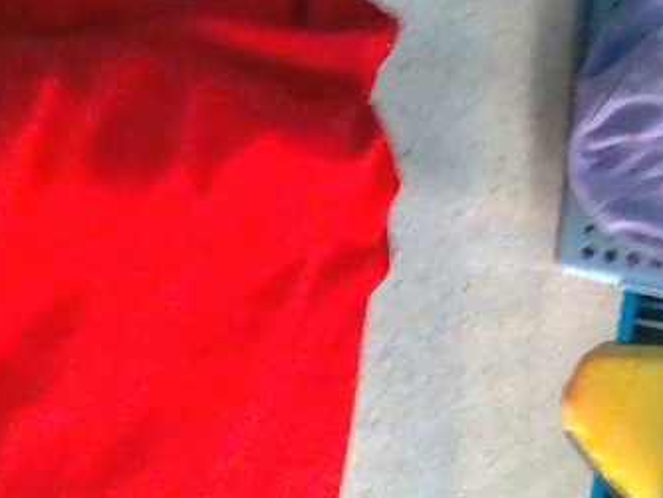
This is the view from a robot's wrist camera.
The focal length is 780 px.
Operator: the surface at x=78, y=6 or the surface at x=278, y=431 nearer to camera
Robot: The surface at x=78, y=6
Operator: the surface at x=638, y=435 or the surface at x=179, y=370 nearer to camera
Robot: The surface at x=179, y=370
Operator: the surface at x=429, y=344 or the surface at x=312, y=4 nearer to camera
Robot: The surface at x=312, y=4
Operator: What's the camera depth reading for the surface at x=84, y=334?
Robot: 174mm
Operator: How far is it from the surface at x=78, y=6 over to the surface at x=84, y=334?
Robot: 86mm
